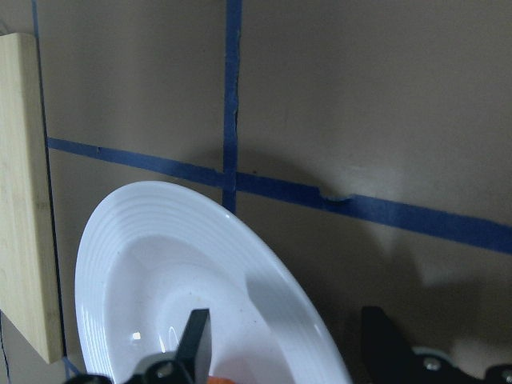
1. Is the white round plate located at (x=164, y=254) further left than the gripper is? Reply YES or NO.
YES
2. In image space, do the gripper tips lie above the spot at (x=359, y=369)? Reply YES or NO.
YES.
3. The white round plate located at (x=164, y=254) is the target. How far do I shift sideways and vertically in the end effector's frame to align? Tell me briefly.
You'd move 0.064 metres to the left and 0.021 metres up.
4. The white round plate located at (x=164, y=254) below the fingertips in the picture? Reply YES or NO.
NO.
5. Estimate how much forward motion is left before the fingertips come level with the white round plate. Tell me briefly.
0.046 metres from the fingertips.
